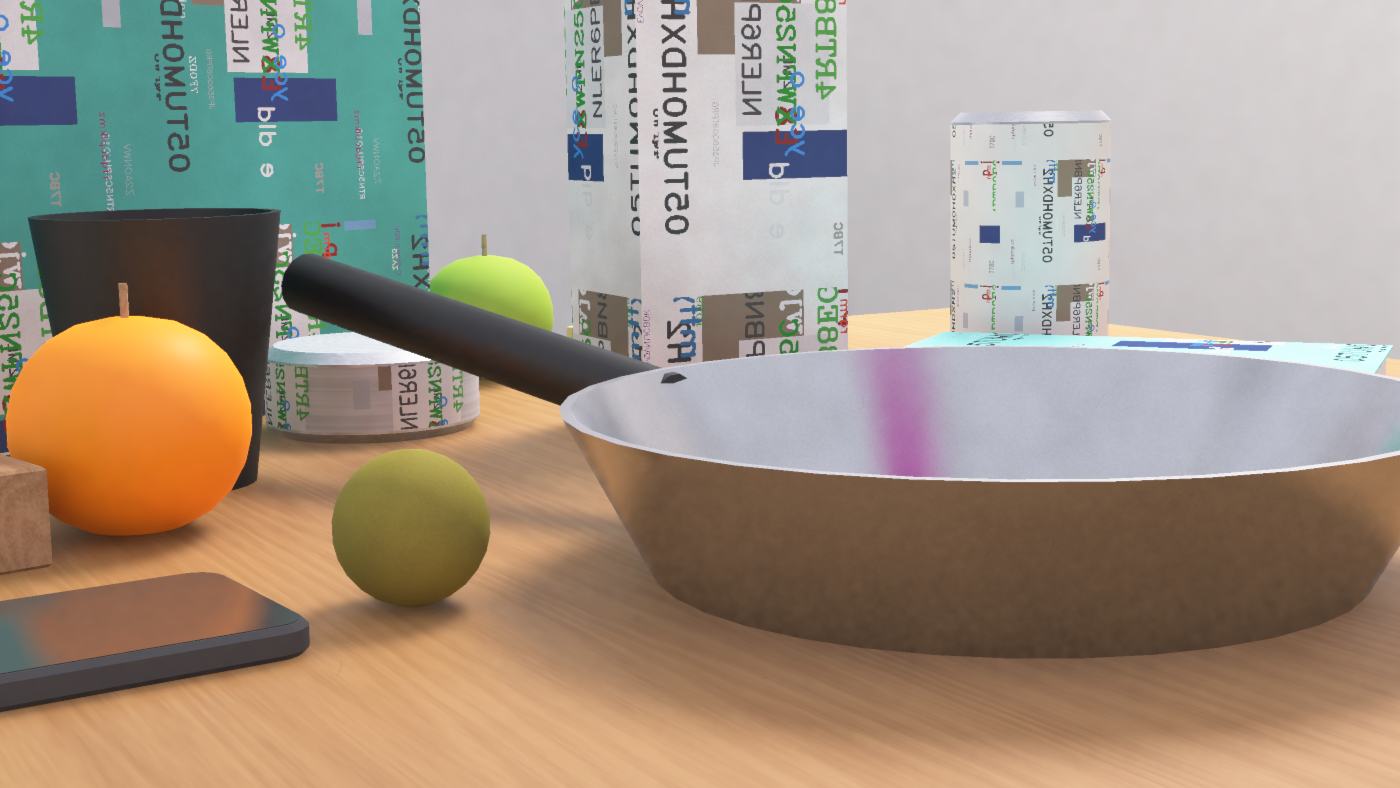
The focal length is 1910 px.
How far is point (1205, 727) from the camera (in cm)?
37.9
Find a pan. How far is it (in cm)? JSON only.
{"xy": [956, 532], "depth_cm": 41.0}
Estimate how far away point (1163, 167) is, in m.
3.45
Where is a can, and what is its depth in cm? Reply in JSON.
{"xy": [1030, 222], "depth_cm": 77.0}
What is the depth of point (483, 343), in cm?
62.2
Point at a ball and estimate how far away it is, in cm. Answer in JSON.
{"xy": [410, 527], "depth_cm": 46.4}
